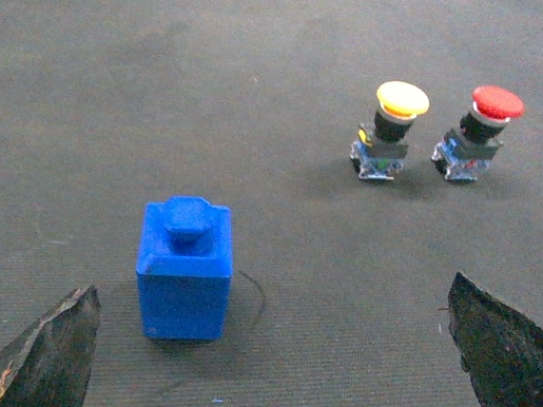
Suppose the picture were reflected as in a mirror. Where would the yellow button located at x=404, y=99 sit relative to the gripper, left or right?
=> left
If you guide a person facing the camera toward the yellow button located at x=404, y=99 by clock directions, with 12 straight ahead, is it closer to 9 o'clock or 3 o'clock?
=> 9 o'clock
